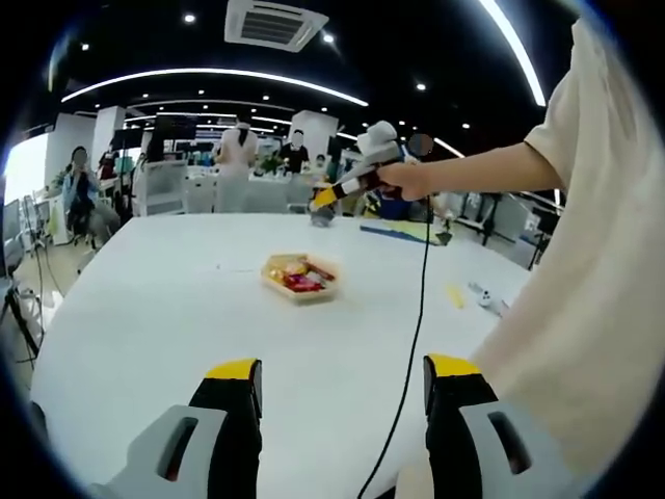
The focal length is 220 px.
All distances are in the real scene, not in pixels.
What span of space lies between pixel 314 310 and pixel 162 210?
6.369 feet

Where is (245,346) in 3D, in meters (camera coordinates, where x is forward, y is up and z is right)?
(0.333, -0.154, -0.159)

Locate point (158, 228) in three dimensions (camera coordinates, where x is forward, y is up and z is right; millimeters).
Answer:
(689, 119, -752)

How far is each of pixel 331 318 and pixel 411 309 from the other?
8.81 inches

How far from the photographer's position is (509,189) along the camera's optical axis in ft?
0.850

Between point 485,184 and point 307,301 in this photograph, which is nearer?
point 485,184

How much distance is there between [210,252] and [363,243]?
24.48 inches

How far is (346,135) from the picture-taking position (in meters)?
5.319

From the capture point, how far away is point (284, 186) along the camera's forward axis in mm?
1340

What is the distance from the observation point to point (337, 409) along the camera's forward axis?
0.855 feet

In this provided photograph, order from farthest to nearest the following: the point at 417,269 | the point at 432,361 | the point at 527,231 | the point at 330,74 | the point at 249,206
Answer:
the point at 527,231, the point at 330,74, the point at 249,206, the point at 417,269, the point at 432,361

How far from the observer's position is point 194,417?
4.9 cm

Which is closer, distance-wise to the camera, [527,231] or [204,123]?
[527,231]

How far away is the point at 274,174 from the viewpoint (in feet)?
9.925

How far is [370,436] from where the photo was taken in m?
0.224

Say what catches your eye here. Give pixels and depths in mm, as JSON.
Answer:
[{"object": "white counter", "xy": [156, 312], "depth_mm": 325}]

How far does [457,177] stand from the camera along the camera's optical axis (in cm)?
29.6

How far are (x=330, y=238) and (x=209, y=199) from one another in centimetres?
208.5
